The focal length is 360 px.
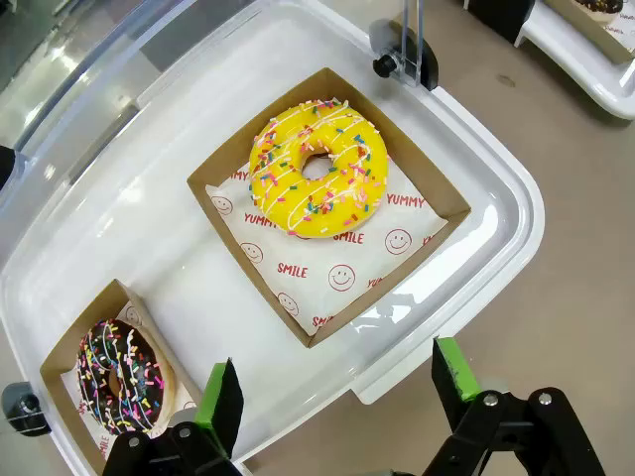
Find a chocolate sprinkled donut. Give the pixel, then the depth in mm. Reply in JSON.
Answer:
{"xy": [124, 377], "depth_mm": 217}

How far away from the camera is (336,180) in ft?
0.708

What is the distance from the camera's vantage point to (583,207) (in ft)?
0.721

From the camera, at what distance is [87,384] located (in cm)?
22.5

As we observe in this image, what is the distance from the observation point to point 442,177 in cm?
21.1

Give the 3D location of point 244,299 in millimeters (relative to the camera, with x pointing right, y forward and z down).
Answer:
(-52, 251, 40)

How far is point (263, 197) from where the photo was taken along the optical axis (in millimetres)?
225

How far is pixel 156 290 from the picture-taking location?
26.4cm

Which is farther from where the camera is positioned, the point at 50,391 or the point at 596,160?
the point at 50,391

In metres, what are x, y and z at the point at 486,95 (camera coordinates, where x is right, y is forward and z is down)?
(0.134, 0.245, -0.116)

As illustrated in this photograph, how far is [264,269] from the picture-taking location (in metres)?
0.251

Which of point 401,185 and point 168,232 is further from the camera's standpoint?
point 168,232

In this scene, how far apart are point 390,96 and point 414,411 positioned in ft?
0.748

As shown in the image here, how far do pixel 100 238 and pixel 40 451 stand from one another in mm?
281

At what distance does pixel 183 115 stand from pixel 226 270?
0.143 meters

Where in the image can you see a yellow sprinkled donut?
(317,169)

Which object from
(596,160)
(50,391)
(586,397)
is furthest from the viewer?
(50,391)

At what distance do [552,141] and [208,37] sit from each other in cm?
30.2

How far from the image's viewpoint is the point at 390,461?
0.220 m
